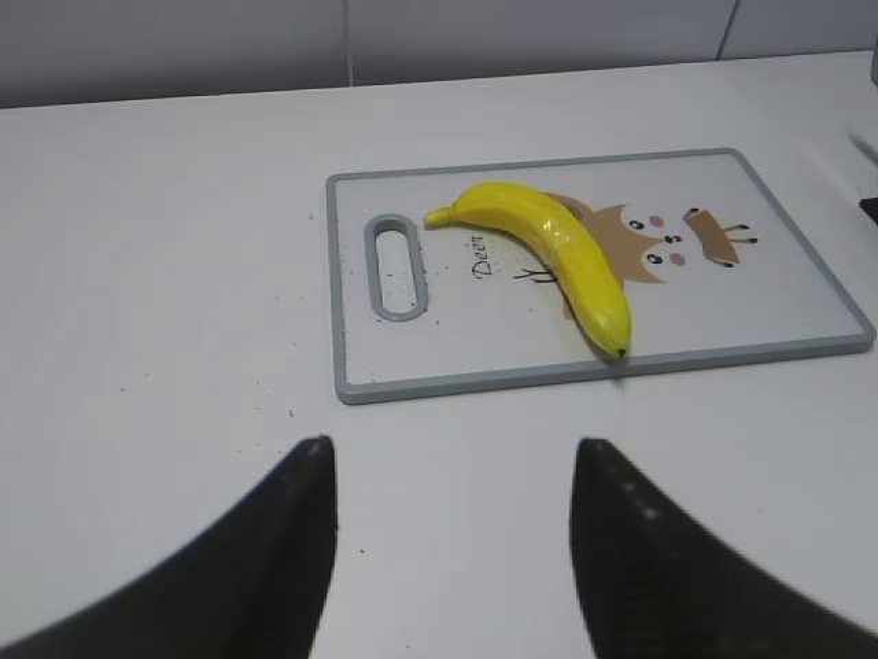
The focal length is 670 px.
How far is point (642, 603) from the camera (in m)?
0.084
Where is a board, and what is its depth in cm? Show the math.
Pixel: (767, 295)
Opposite edges: (330, 291), (810, 243)
Span in the image = sqrt((810 - 330)^2 + (291 - 243)^2) = 482 px
True span: about 36.4 cm
Depth = focal length * true span / span in the image = 670 * 36.4 / 482 = 50.6 cm
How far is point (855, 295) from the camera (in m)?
0.492
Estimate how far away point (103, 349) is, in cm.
44.0
